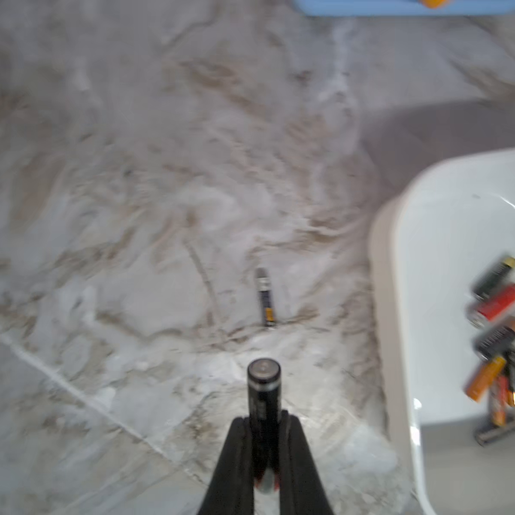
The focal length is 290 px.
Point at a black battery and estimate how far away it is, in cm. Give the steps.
Location: (264, 369)
Opposite edges: (263, 358), (267, 470)
Size in the image = √((267 - 263)² + (470 - 358)²) = 112 px
Actual size ≈ 3.5 cm
Distance = focal length × actual size / size in the image = 290 × 3.5 / 112 = 9.1 cm
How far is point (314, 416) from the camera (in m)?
0.250
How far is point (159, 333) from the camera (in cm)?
23.5
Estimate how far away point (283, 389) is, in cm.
24.6
